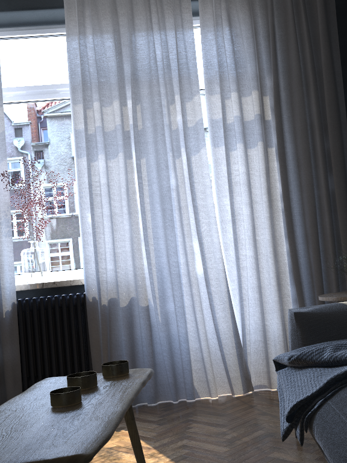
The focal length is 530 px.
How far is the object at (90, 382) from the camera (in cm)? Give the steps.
Edge pixels: (50, 404), (127, 361)
True size ≈ 21.5 cm
Size in pixels = √((127 - 50)² + (404 - 361)²) = 88 px
Distance from the camera = focal length · true size / size in pixels = 530 · 21.5 / 88 = 129.5 cm
